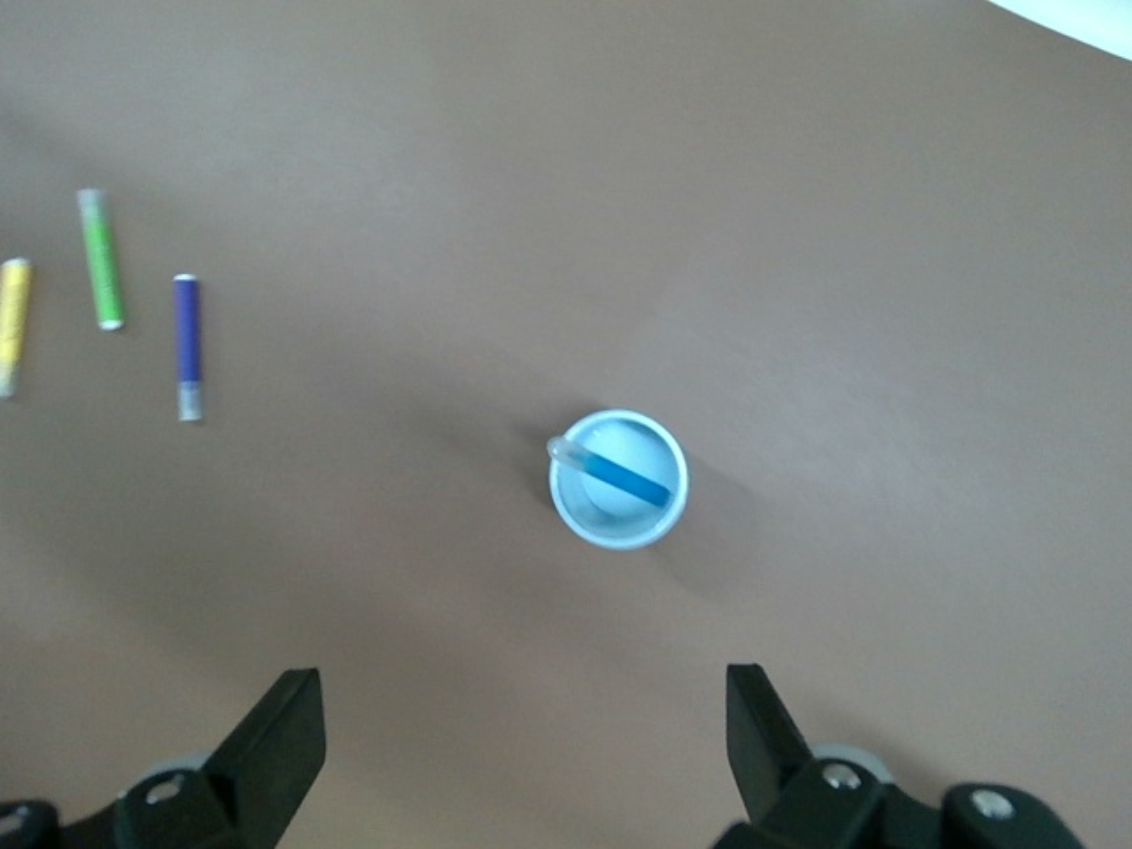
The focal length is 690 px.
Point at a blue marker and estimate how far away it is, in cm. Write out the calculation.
Position in the image: (186, 290)
Opposite edges: (186, 274), (189, 419)
Size in pixels = sqrt((189 - 186)^2 + (419 - 274)^2) = 145 px
True size ≈ 13.0 cm
Distance = focal length * true size / size in pixels = 690 * 13.0 / 145 = 61.9 cm
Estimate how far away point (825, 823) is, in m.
0.093
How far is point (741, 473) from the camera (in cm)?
52.6
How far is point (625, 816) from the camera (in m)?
0.540
